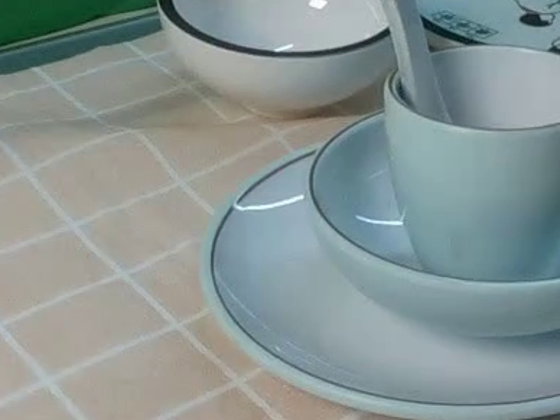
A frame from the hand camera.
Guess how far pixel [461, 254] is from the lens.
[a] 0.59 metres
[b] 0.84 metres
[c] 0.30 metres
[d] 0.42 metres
d
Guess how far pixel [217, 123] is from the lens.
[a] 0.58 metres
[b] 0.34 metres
a
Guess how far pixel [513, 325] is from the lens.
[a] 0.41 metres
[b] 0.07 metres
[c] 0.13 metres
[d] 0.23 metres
a
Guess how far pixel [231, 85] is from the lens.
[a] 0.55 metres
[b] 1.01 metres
a
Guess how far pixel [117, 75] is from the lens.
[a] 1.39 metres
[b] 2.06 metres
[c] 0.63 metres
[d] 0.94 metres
c
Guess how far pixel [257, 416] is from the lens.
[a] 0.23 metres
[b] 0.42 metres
b
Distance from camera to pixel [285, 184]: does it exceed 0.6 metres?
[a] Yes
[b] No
b
